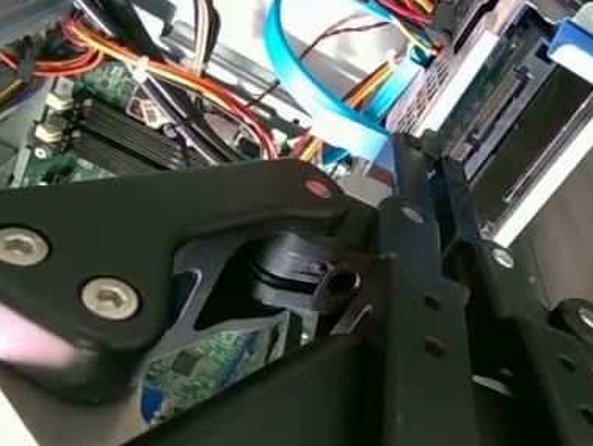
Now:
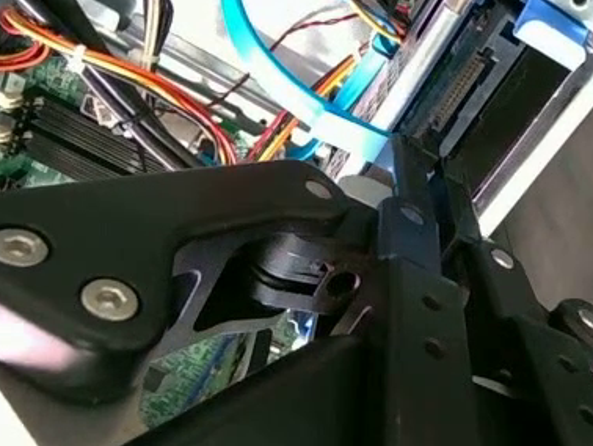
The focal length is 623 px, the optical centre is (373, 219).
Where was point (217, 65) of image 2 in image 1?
[254, 69]
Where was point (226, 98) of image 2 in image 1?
[262, 99]
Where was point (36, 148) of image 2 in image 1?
[83, 146]
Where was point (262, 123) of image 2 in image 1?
[295, 123]
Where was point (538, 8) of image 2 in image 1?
[570, 33]
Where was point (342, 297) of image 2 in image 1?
on the gripper
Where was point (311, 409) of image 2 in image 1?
on the gripper
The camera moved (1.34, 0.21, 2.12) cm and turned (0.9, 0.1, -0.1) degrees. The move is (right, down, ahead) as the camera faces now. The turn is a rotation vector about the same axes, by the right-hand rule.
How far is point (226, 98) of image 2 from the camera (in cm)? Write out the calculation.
In image 1: (262, 99)
Lens distortion: small
Corrected for the turn = (262, 99) rotated by (-0.9, -0.1, 0.1) degrees = (261, 109)
Parallax in x = 261 - 226 = 35 px
Pixels from centre = 261 - 373 = -112 px
Depth = (focal length * move right - pixels from centre * move ahead) / parallax = (623 * 1.34 - (-112) * 2.12) / 35 = (834.82 - (-237.44)) / 35 = 1072.26 / 35 = 30.6 cm
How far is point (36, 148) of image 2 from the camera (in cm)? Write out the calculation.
In image 1: (83, 146)
Lens distortion: small
Corrected for the turn = (83, 146) rotated by (-0.9, -0.1, 0.1) degrees = (82, 155)
Parallax in x = 82 - 36 = 46 px
Pixels from centre = 82 - 373 = -291 px
Depth = (focal length * move right - pixels from centre * move ahead) / parallax = (623 * 1.34 - (-291) * 2.12) / 46 = (834.82 - (-616.92)) / 46 = 1451.74 / 46 = 31.6 cm
